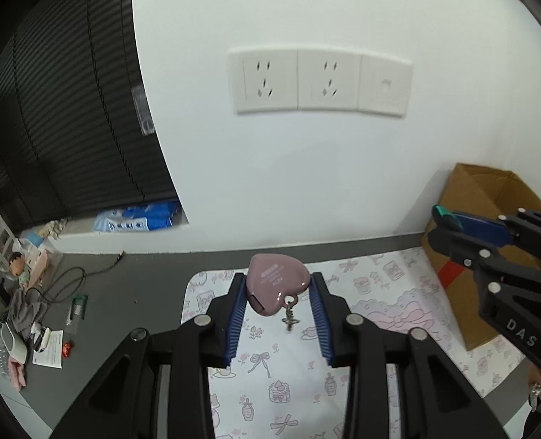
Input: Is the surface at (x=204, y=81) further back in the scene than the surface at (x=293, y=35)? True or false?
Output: True
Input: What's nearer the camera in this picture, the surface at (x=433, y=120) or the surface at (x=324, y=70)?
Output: The surface at (x=324, y=70)
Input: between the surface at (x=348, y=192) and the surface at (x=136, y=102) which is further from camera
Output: The surface at (x=348, y=192)
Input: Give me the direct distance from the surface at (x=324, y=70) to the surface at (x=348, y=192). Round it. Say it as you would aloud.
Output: Twenty-two centimetres
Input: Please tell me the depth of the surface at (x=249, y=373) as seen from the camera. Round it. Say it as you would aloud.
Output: Twenty-eight centimetres
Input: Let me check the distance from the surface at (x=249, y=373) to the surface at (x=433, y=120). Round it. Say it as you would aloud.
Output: Fifty-one centimetres
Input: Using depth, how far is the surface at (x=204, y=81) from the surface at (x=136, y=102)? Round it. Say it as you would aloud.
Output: Eleven centimetres
